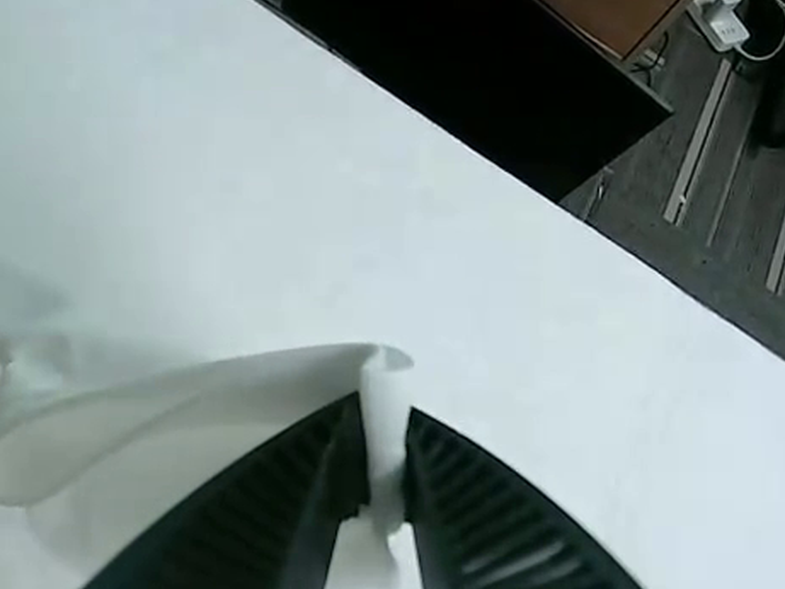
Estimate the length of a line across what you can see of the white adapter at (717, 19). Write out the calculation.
True size ≈ 9.3 cm
Edges: (700, 31), (736, 6)
Size in the image = √((736 - 700)² + (31 - 6)²) = 44 px
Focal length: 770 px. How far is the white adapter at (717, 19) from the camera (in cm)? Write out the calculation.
Distance = focal length × true size / size in the image = 770 × 9.3 / 44 = 162.8 cm
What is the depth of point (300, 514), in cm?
10.6
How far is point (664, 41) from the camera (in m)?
1.621
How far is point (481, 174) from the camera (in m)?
0.398
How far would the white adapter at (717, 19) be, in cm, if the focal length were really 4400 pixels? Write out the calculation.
Distance = focal length × true size / size in the image = 4400 × 9.3 / 44 = 930.0 cm
